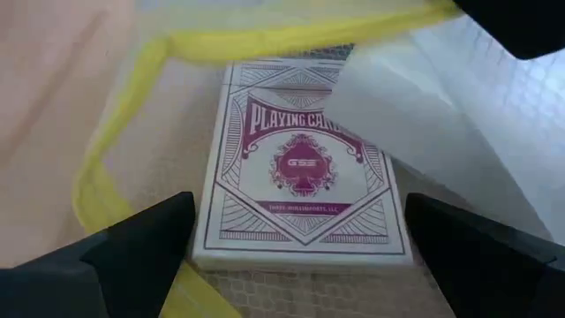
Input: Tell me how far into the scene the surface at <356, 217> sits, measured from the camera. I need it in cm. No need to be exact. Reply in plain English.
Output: The surface at <356, 217> is at a depth of 10 cm.
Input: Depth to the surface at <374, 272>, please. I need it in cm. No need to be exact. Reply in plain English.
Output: The surface at <374, 272> has a depth from the camera of 10 cm.
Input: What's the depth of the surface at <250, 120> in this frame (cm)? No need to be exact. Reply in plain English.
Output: The distance between the camera and the surface at <250, 120> comes out to 12 cm.
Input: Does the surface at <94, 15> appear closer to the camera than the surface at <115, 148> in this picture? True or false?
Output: False
